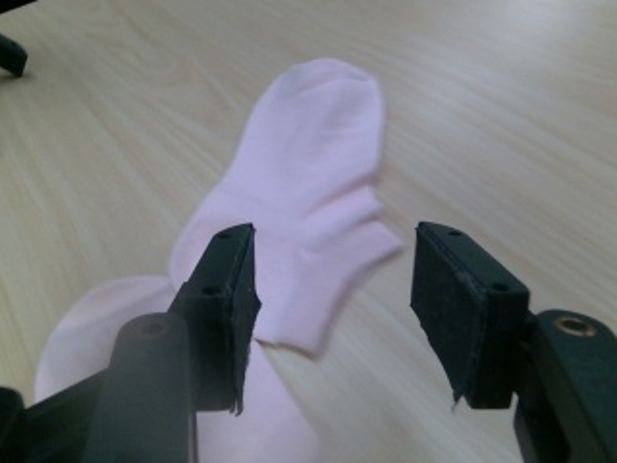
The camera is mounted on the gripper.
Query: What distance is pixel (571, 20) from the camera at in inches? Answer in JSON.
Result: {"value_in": 11.2}
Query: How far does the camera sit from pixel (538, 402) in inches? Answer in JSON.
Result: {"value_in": 2.7}
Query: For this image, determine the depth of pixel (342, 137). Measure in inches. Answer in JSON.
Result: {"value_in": 9.2}
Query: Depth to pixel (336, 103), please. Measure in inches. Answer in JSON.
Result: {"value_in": 10.0}
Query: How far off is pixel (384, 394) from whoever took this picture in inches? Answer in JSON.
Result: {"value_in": 5.9}
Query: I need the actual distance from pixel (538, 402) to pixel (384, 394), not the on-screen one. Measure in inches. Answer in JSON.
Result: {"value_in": 3.4}
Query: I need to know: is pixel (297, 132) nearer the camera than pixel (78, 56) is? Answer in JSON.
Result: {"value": true}
